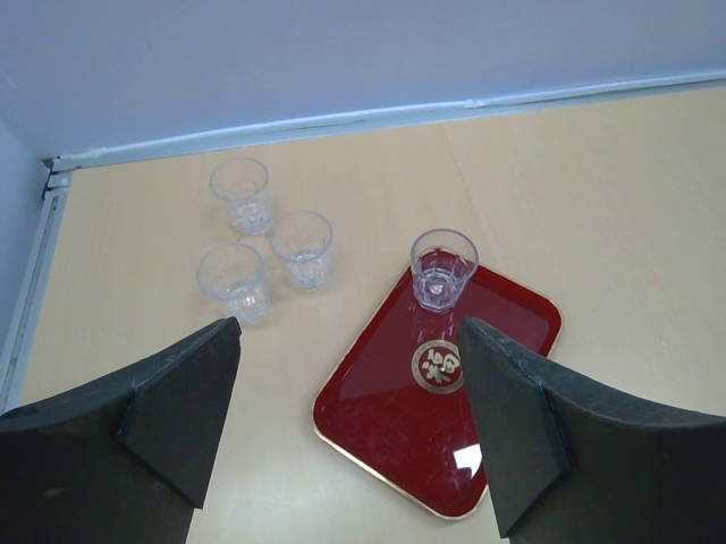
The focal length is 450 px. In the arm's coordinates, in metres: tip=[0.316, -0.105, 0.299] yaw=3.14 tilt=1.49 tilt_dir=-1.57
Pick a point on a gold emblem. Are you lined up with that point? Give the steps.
Gold emblem: at (435, 363)
Where the gripper would land if lowered straight down: (366, 481)
Gap right in the image: about 0.068 m
Gap up in the image: about 0.105 m
Image right, in the arm's axes = (cos(yaw), sin(yaw)) = (cos(3.14), sin(3.14)) = (-1.000, 0.002)
Image up, in the arm's axes = (-sin(yaw), cos(yaw)) = (-0.002, -1.000)
Move = gap right * image right + gap up * image up = 0.068 * (-1.000, 0.002) + 0.105 * (-0.002, -1.000) = (-0.068, -0.105) m
Target = tip + move = (0.316, -0.105) + (-0.068, -0.105) = (0.248, -0.210) m
Distance to move = sqrt((-0.068)^2 + (-0.105)^2) = 0.125 m
Lined up (within 0.02 m)? 0.125 >= 0.02, so no
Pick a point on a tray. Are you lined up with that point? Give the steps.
Tray: at (391, 408)
Where the gripper would land if lowered straight down: (366, 481)
Gap right in the image: about 0.024 m
Gap up in the image: about 0.062 m
Image right, in the arm's axes = (cos(yaw), sin(yaw)) = (cos(3.14), sin(3.14)) = (-1.000, 0.002)
Image up, in the arm's axes = (-sin(yaw), cos(yaw)) = (-0.002, -1.000)
Move = gap right * image right + gap up * image up = 0.024 * (-1.000, 0.002) + 0.062 * (-0.002, -1.000) = (-0.024, -0.062) m
Target = tip + move = (0.316, -0.105) + (-0.024, -0.062) = (0.292, -0.167) m
Distance to move = sqrt((-0.024)^2 + (-0.062)^2) = 0.066 m
Lined up (within 0.02 m)? 0.066 >= 0.02, so no
